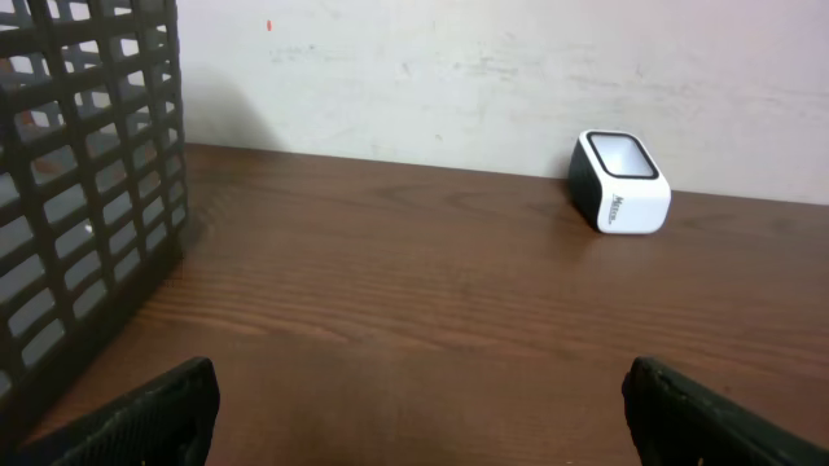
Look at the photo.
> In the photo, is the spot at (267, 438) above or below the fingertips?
below
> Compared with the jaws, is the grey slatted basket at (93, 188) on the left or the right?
left
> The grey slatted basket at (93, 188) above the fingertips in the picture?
yes
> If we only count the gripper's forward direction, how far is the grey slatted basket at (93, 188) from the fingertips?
15.7 cm
